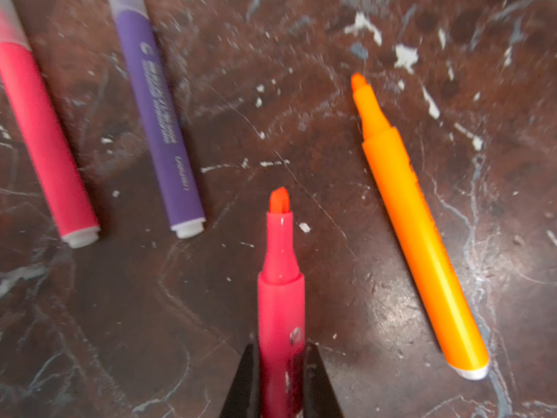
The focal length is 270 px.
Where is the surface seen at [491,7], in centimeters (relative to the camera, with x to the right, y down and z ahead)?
(9.0, -8.0, 11.2)

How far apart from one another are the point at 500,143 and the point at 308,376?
117 mm

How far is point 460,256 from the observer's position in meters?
0.12

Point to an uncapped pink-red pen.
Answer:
(281, 300)

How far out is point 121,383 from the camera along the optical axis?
5.64 inches

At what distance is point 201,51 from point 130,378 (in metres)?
0.16

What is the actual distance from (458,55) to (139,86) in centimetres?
14.0

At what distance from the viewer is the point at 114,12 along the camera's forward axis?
0.409ft

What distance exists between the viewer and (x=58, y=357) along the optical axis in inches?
5.85

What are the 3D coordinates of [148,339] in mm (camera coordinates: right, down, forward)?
(-66, 62, 140)

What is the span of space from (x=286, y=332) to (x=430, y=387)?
3.52 inches

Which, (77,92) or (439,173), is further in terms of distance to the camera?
(77,92)

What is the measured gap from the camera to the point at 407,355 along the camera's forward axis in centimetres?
12.1

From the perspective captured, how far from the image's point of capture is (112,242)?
14.2 centimetres

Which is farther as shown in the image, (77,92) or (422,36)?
(77,92)

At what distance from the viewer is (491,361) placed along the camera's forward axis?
0.381 ft

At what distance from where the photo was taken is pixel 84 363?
0.15 m
